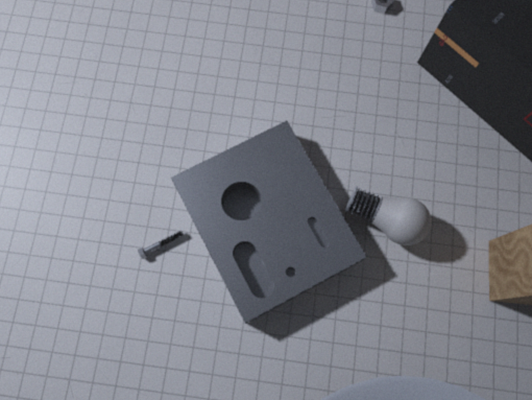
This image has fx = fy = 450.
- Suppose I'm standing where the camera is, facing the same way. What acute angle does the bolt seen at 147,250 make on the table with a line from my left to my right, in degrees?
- 28 degrees
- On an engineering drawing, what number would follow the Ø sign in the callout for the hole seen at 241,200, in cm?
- 2.4 cm
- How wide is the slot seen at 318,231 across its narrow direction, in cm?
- 0.6 cm
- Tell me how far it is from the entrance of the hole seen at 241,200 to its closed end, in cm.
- 1.5 cm
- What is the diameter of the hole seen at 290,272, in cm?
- 0.6 cm
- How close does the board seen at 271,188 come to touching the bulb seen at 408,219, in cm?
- 0.4 cm
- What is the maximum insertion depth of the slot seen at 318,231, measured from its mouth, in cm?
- 0.4 cm
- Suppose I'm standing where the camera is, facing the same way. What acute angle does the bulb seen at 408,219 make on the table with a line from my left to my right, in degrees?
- 24 degrees
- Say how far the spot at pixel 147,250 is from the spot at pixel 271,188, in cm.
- 8.3 cm
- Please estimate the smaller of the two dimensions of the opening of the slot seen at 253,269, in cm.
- 1.4 cm
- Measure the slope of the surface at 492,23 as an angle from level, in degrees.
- 0 degrees
